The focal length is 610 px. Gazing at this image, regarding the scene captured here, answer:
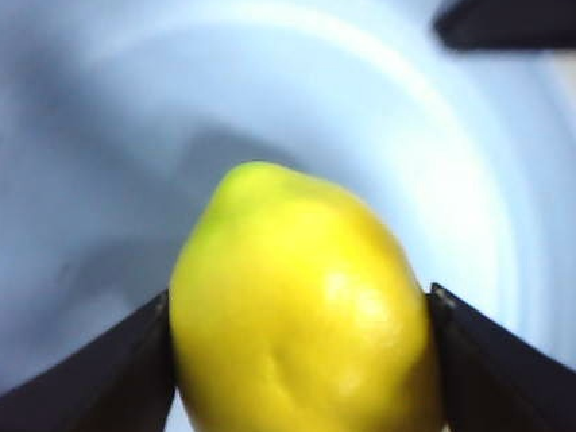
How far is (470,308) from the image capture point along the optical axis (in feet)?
0.386

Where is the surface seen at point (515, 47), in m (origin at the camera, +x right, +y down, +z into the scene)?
(0.053, -0.039, 0.140)

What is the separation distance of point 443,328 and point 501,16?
0.071 m

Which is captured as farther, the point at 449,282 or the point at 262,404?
the point at 449,282

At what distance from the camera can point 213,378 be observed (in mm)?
114

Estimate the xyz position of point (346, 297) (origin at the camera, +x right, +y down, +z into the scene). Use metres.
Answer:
(0.010, 0.015, 0.110)

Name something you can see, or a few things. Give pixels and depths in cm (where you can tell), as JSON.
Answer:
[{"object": "lemon", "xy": [304, 342], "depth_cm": 10.7}, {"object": "plate", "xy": [68, 127]}]

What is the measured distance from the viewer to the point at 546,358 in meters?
0.097

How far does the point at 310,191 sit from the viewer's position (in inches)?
5.03

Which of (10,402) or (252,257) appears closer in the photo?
(10,402)

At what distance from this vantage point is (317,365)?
4.21 inches

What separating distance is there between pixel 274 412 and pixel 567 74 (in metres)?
0.274

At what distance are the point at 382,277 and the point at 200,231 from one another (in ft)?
0.130

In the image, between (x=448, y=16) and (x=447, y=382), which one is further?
(x=448, y=16)

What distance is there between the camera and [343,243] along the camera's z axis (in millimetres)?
115

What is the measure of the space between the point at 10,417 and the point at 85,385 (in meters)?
0.011

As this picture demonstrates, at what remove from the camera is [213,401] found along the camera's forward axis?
0.114 m

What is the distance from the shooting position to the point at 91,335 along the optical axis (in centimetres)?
19.5
